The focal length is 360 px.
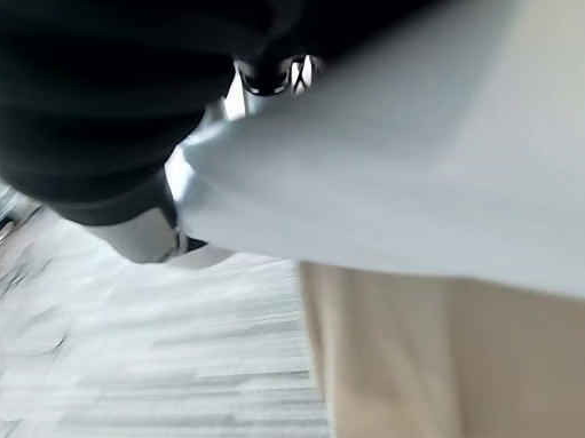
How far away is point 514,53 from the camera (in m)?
0.09

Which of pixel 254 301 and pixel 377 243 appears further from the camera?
pixel 254 301

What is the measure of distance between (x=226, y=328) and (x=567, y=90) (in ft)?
3.04

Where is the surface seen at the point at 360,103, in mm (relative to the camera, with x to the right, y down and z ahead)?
(17, -29, 92)

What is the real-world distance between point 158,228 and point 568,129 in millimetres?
104

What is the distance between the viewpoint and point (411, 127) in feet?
0.29

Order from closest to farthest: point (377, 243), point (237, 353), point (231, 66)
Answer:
point (231, 66) < point (377, 243) < point (237, 353)

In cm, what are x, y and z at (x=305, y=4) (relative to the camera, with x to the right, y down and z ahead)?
(0.2, -3.8, 6.5)

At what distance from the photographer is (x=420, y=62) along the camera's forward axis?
8.8cm

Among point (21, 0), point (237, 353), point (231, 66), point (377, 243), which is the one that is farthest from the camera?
point (237, 353)

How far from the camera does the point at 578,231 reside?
89 mm

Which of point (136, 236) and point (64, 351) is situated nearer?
point (136, 236)

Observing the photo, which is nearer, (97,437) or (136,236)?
(136,236)

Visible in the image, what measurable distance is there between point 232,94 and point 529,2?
9.9cm

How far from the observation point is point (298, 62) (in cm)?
11.6

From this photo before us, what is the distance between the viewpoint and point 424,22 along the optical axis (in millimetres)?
84

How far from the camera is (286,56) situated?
80mm

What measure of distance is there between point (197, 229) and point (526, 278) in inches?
3.57

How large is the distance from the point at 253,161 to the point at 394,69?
0.04 metres

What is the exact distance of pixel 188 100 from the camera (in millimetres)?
69

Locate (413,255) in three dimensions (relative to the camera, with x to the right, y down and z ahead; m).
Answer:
(0.033, 0.010, 0.099)

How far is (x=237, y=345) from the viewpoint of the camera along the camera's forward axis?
875 millimetres

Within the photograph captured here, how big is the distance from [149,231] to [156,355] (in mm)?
1006
